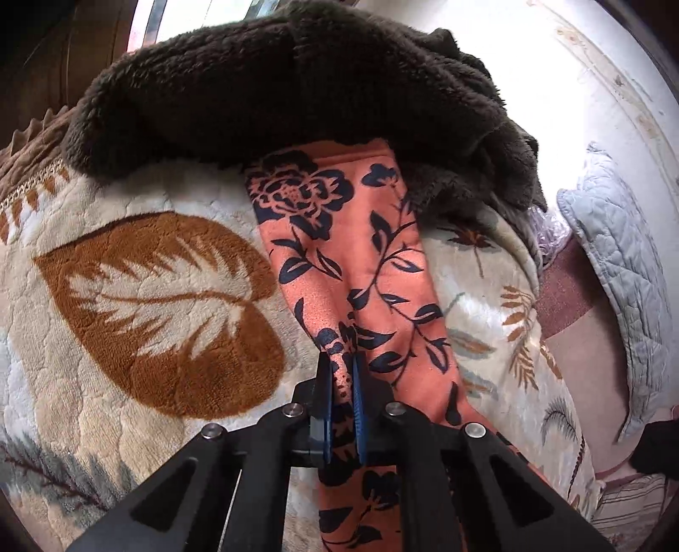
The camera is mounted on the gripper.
depth at the dark brown fleece near 276,94 = 118 mm
lens-to-cream blanket near 140,263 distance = 102 mm
pixel 178,133 range from camera = 117 mm
pixel 179,386 camera depth = 92 mm
pixel 472,345 depth from viewpoint = 194 mm
spatial distance pixel 472,345 to the cream blanket near 140,263 = 237 mm
pixel 535,445 distance to camera = 205 mm
pixel 554,343 range from camera = 353 mm
